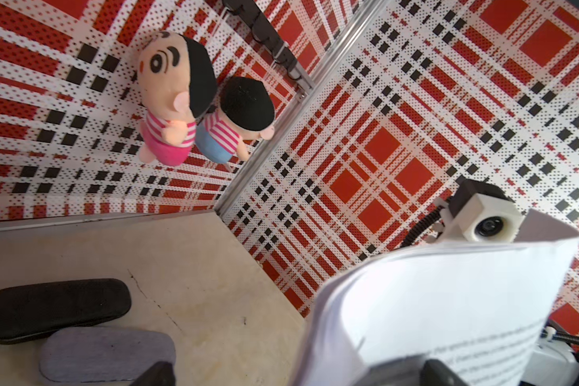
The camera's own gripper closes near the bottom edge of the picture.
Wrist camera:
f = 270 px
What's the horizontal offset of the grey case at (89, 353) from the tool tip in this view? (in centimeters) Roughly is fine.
26 to the left
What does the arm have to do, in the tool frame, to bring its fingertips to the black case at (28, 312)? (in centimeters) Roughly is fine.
32 to the left, then 15 down, then 18 forward
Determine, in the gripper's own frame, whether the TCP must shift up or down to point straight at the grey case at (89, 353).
down
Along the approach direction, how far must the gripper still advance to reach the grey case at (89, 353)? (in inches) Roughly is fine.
6
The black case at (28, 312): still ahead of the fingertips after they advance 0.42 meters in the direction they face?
No.
